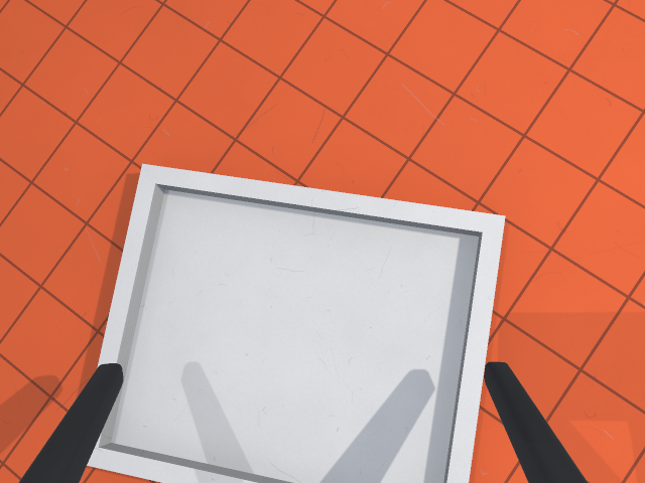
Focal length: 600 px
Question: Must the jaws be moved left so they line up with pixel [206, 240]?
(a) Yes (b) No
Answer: (a) Yes

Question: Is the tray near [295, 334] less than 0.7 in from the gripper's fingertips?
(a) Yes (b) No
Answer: (b) No

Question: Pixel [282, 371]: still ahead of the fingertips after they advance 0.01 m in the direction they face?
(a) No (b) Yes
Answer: (b) Yes

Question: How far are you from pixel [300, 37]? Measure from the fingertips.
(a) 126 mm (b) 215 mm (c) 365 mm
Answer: (a) 126 mm

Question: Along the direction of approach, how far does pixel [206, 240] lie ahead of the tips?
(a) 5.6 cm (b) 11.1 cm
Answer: (a) 5.6 cm

